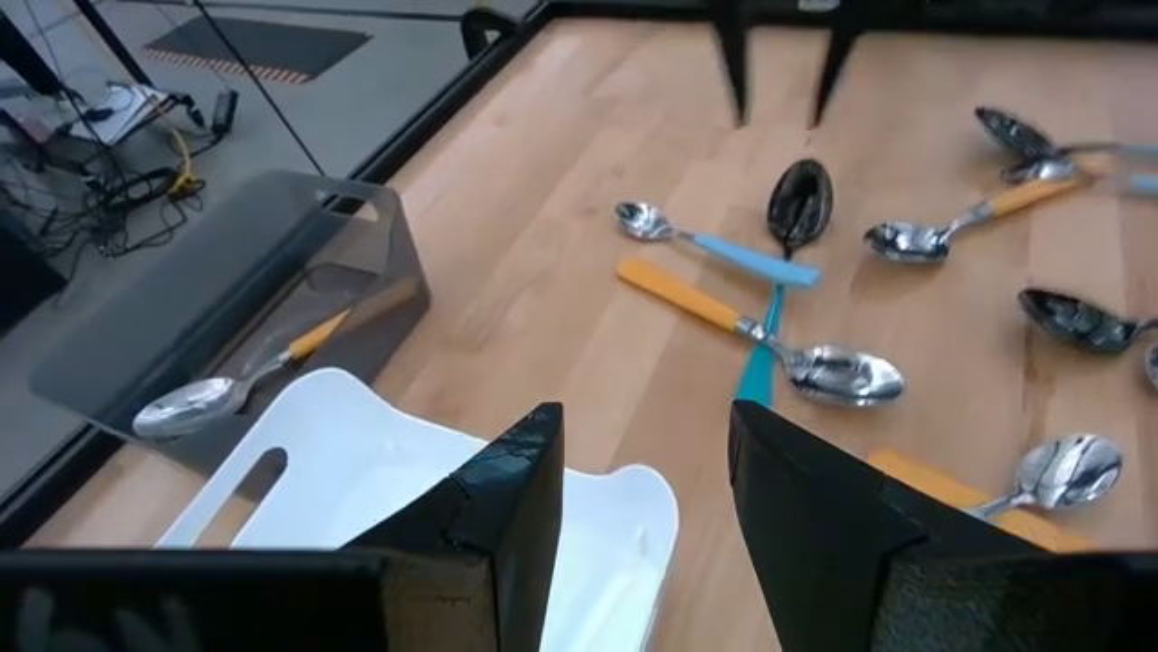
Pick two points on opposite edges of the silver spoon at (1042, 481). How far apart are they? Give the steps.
Actual span: about 2.6 cm
Endpoints: (1032, 450), (1052, 508)
Span in the image = sqrt((1052 - 1032)^2 + (508 - 450)^2) = 61 px
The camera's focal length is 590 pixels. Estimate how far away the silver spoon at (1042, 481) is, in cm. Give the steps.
Depth = focal length * actual span / span in the image = 590 * 2.6 / 61 = 25.1 cm
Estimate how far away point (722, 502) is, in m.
0.290
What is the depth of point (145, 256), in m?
1.998
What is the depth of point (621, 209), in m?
0.434
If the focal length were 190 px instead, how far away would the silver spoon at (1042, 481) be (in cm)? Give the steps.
Depth = focal length * actual span / span in the image = 190 * 2.6 / 61 = 8.1 cm
